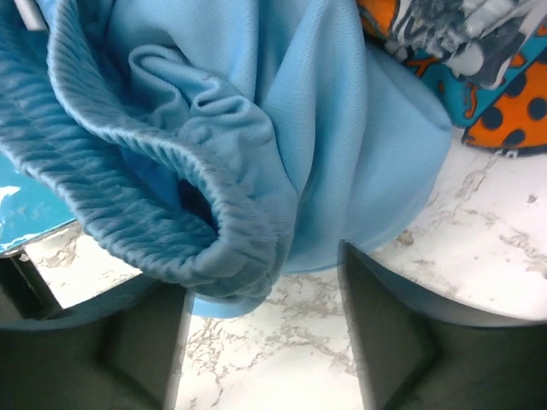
**Question:** Which of the spot at pixel 133,391 and the spot at pixel 316,15 is the camera farther from? Format: JSON
**Answer:** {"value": "spot at pixel 316,15"}

**Question:** What's the camera's distance to the spot at pixel 458,208 in mm? Format: JSON
**Answer:** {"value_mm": 211}

**Question:** Distance to the spot at pixel 167,198 exceeds distance to the spot at pixel 138,321 by how much in mm? Format: JSON
**Answer:** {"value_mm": 36}

**Question:** Guess how far the spot at pixel 312,172 is from the lens. [mm] Format: JSON
**Answer:** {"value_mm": 152}

